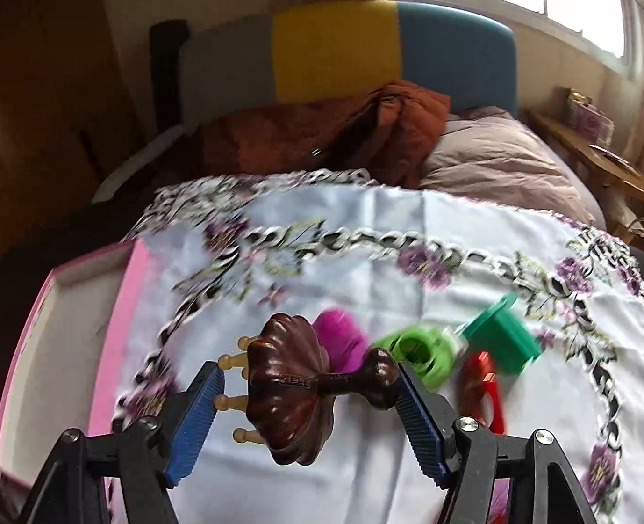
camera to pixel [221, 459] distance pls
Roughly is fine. In this image, the depth of pixel [221, 459] is roughly 156 mm.
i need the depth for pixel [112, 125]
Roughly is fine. The distance between the lens and pixel [112, 125] is 992 mm.
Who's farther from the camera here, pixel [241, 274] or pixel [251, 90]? Of the two, pixel [241, 274] and pixel [251, 90], the farther is pixel [251, 90].
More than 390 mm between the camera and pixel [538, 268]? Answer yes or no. no
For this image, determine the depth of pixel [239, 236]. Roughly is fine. The estimated depth of pixel [239, 236] from the camera is 328 mm.
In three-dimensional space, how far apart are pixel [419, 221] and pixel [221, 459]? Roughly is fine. Measured in 3D, the distance from pixel [419, 221] to pixel [221, 459] is 312 mm.
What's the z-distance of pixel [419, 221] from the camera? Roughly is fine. Judging by eye, pixel [419, 221] is 326 mm from the camera.
